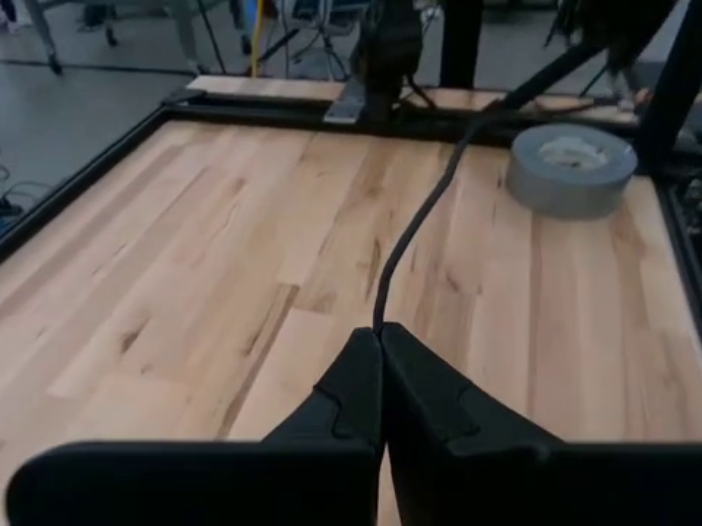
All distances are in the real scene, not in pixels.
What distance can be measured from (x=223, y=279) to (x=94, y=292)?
0.143 metres

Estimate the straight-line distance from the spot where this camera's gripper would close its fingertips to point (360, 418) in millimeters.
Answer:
44

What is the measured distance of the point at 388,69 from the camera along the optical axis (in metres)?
0.653

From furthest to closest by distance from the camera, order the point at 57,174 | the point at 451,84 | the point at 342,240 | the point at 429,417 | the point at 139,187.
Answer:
the point at 57,174
the point at 451,84
the point at 139,187
the point at 342,240
the point at 429,417

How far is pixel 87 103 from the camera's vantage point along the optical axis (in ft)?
8.993

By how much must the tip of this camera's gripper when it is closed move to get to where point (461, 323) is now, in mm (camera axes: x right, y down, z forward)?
(100, 38, 350)

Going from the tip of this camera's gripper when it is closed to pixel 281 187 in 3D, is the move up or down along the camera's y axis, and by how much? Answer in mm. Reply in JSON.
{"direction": "up", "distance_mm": 122}

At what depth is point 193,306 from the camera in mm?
489

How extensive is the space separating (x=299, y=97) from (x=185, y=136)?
207mm

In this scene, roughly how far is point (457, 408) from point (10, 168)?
2776 millimetres

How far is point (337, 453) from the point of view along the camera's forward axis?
34 millimetres

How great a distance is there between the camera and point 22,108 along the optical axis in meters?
2.727

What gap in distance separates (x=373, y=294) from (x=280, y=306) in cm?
9.7

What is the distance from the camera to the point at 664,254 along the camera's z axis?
0.518 meters

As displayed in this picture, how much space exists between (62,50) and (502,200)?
3.982 m

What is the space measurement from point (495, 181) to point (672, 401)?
33.1 cm

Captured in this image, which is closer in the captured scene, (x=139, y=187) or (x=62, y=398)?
(x=62, y=398)

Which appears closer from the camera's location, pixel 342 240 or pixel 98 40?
pixel 342 240

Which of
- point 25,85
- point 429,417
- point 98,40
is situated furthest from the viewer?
point 98,40

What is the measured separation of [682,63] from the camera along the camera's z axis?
1.837 ft

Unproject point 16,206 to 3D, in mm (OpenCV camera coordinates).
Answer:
(-1450, -244, 1972)

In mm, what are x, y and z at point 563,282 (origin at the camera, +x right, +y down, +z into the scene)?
(217, 20, 494)

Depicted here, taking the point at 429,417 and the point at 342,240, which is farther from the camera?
the point at 342,240

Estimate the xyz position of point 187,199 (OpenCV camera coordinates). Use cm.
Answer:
(-22.1, -8.6, 63.0)

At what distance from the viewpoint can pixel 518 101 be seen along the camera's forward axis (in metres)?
0.646

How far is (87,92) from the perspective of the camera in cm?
284.9

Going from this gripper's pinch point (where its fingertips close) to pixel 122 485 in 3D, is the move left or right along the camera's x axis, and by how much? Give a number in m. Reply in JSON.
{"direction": "left", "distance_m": 0.022}
